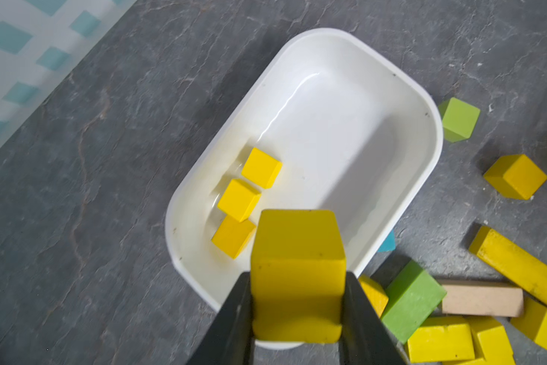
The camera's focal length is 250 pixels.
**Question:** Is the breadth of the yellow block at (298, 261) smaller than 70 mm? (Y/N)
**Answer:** Y

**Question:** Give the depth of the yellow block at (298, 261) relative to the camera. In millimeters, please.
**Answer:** 77 mm

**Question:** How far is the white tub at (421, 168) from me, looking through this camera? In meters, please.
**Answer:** 0.207 m

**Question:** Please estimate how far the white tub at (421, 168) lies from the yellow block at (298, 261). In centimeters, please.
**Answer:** 16.8 cm

